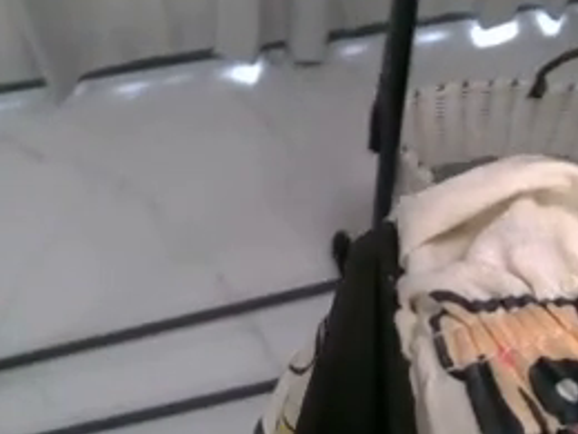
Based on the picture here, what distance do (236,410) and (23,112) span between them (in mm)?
832

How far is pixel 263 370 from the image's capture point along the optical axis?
46.91 inches

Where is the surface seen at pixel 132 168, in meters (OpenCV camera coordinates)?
(-0.310, -0.095, 1.485)

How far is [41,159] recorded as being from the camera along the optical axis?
1.490 meters

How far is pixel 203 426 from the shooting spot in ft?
3.690

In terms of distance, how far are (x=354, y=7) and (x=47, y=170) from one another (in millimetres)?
781

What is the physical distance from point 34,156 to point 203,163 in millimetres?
336

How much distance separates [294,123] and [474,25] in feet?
1.924

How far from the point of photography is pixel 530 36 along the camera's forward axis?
1.816 m

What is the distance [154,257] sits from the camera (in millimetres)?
1344

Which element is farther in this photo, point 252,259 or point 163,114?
point 163,114

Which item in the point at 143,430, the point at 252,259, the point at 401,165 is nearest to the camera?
the point at 401,165

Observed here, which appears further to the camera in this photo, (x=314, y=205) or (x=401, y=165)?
(x=314, y=205)

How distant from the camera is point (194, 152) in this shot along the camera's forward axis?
1518 mm

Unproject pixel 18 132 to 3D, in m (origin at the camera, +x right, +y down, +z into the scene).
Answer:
(-0.550, -0.170, 1.536)

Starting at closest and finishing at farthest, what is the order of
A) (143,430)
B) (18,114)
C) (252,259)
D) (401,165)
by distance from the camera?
(401,165) → (143,430) → (252,259) → (18,114)

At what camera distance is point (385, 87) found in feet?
2.696

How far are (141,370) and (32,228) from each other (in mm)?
380

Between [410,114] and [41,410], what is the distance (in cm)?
72.7

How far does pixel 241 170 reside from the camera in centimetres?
149.0

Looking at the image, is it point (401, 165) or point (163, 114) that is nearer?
point (401, 165)

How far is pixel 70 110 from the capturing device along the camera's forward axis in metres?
1.585

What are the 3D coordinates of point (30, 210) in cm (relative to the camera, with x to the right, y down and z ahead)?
(-48.6, -1.0, 140.6)
